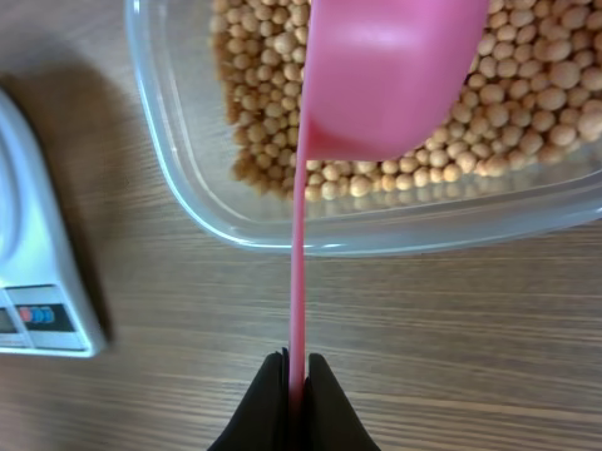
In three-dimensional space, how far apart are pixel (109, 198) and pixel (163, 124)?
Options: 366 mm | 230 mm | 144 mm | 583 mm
144 mm
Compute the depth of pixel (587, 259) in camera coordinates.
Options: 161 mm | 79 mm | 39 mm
161 mm
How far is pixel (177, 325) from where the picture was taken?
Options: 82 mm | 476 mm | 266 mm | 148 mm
266 mm
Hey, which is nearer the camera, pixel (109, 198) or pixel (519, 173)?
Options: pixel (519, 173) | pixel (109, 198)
pixel (519, 173)
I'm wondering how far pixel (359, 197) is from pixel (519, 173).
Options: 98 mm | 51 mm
51 mm
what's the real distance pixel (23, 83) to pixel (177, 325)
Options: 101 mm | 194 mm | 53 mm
194 mm
